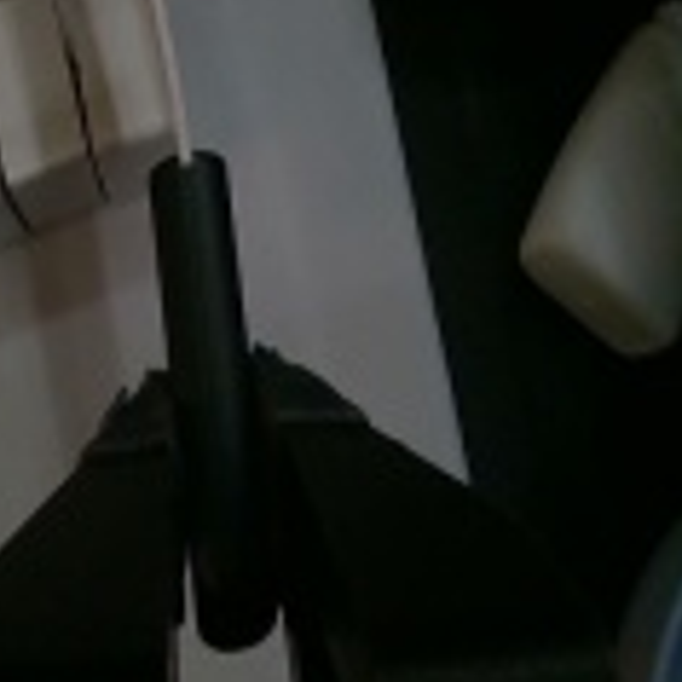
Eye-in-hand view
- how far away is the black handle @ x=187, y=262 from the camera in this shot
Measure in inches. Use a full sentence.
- The camera is separated from the black handle @ x=187, y=262 by 4.8 inches.
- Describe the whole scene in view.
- Two dark gripper fingers hold a black cylindrical handle with a thin pale rod extending from its top end. Beneath it is a light grey surface beside a very dark area. A pale, rounded object lies at the upper right, and some light-coloured blocky shapes are at the upper left.
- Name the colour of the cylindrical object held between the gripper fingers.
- Black
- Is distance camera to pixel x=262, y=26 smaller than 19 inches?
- Yep
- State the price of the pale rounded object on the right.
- Can't tell from the photo
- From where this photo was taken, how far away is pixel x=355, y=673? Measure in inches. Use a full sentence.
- Seen from the camera, pixel x=355, y=673 lies at a depth of 3.2 inches.
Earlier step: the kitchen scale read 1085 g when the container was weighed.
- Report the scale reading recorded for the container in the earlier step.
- The scale read 1085 g for the container.
